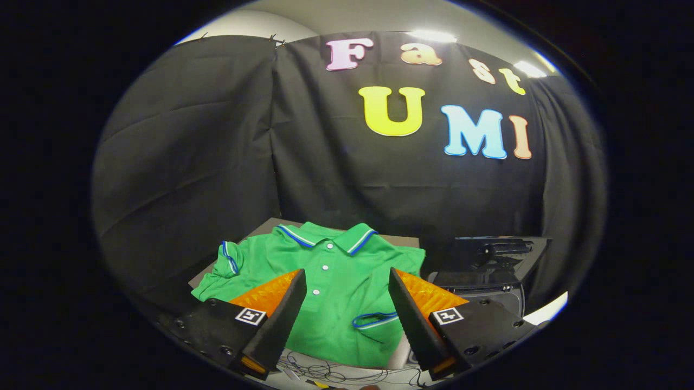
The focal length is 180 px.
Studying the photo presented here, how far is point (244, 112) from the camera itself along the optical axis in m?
0.631

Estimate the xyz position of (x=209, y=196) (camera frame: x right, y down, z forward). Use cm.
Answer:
(-61.3, -2.8, 58.1)

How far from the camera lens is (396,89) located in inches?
27.36

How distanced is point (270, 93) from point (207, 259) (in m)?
1.017

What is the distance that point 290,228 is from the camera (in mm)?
321

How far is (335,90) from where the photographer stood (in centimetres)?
72.1

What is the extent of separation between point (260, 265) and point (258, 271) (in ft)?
0.043

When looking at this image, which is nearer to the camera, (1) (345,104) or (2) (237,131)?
(2) (237,131)

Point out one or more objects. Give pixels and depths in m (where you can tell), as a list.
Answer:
- grey board [271,225]
- washing machine [488,276]: 0.353 m
- green polo shirt [331,281]: 0.233 m

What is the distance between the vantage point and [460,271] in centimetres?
37.6

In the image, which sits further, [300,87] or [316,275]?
[300,87]

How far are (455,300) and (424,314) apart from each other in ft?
0.082

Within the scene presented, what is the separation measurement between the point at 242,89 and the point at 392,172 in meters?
0.918

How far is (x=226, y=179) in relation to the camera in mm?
648

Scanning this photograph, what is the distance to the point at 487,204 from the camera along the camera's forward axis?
0.766 metres

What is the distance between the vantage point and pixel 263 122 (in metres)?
0.742

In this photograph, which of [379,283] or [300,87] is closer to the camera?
[379,283]

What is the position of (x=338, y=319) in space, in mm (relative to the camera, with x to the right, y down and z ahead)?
(-16, 160, 168)
